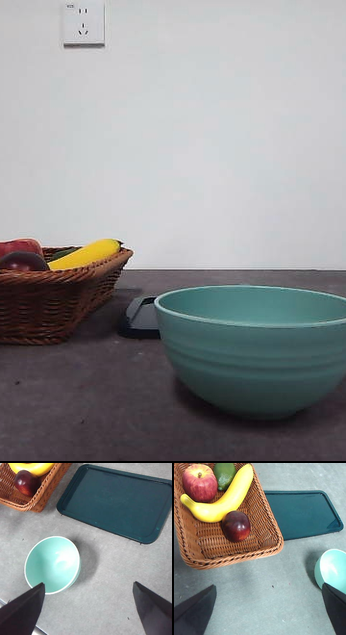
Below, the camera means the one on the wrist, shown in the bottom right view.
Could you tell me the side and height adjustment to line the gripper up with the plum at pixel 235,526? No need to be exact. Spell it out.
Left by seven centimetres, up by zero centimetres
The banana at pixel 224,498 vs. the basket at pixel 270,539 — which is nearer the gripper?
The basket
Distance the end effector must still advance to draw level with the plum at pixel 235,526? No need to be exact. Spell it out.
Twenty-one centimetres
